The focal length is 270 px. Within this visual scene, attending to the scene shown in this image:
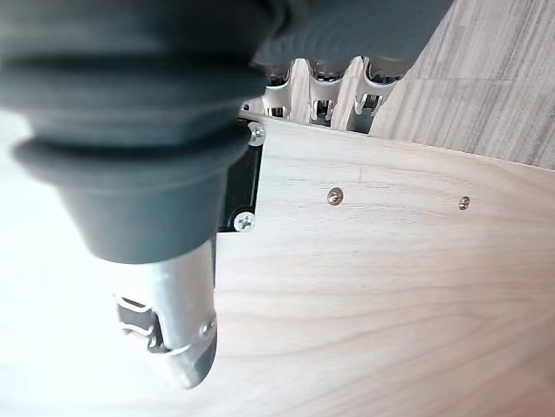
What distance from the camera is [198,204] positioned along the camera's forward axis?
0.068 metres

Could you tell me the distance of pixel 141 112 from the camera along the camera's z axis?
4.5 cm

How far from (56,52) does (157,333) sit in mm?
74

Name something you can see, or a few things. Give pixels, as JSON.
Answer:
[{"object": "black latch plate", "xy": [243, 183]}]

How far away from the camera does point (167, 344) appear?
0.082 m

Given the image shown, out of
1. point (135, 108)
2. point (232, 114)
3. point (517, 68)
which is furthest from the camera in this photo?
point (517, 68)

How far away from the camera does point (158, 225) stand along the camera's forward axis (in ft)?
0.213

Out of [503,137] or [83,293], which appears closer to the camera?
[83,293]

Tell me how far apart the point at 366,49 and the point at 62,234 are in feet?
0.392

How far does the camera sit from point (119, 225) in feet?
0.204

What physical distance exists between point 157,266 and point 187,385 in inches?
2.02

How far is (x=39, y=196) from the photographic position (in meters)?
0.091

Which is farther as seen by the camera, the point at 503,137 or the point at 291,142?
the point at 503,137

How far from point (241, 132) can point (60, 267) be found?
0.296 feet

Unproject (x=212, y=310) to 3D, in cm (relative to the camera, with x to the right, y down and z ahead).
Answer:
(-2.4, 3.8, 9.8)

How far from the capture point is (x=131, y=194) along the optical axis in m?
0.057

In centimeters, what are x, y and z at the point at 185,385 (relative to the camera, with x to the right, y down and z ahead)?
(-3.2, 6.2, 9.2)

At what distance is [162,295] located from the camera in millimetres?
76
